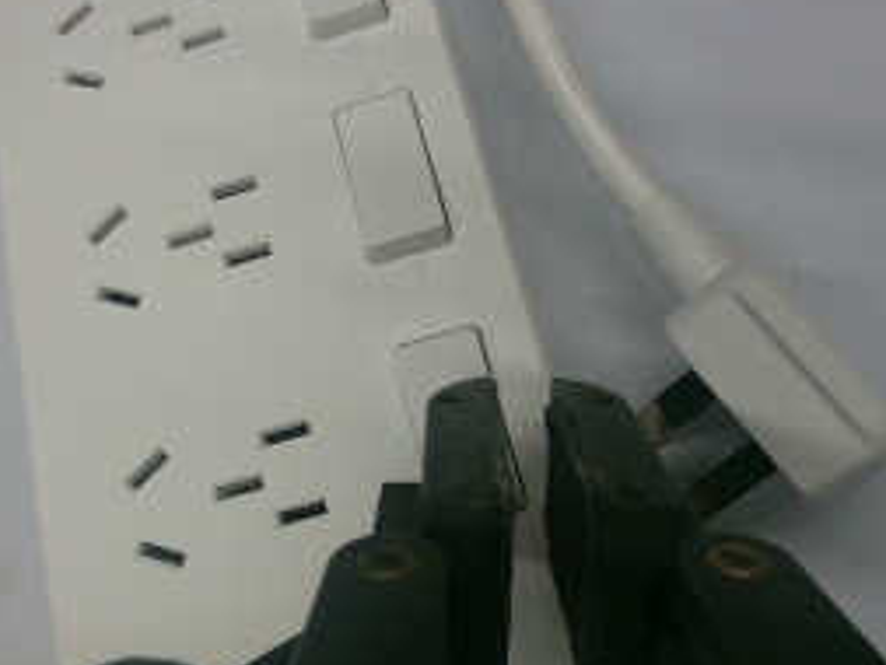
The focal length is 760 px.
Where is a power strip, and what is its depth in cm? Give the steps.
Location: (260, 257)
Opposite edges: (25, 401), (535, 334)
Span in pixels = √((535 − 25)² + (401 − 334)²) = 514 px
Real span ≈ 8.5 cm
Distance from the camera = focal length × real span / span in pixels = 760 × 8.5 / 514 = 12.6 cm
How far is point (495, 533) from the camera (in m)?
0.071
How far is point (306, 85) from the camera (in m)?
0.133
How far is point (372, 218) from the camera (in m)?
0.124
